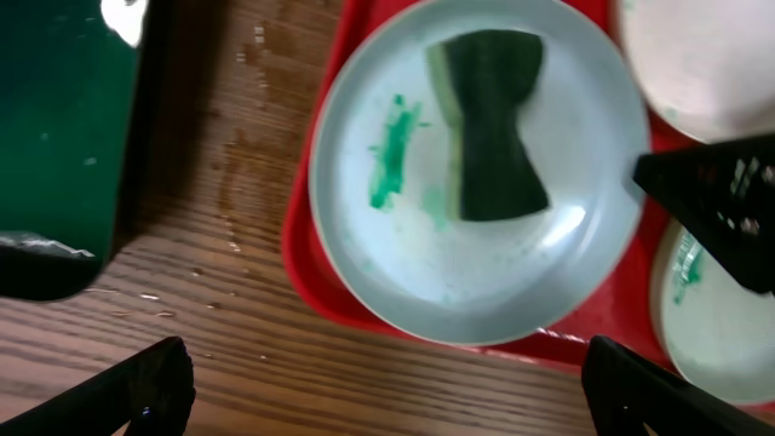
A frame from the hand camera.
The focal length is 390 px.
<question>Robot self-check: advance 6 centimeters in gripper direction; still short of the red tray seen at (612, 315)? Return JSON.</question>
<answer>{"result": true}</answer>
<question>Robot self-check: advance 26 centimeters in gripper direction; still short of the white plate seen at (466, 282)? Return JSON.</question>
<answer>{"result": false}</answer>
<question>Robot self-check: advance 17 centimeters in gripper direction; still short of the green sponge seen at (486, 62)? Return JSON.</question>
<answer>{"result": false}</answer>
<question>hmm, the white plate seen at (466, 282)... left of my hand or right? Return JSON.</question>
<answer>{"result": "right"}</answer>
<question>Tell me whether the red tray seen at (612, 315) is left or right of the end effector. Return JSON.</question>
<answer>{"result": "right"}</answer>
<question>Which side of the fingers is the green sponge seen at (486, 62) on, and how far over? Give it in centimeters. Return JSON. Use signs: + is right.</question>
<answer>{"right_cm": 4.4}</answer>
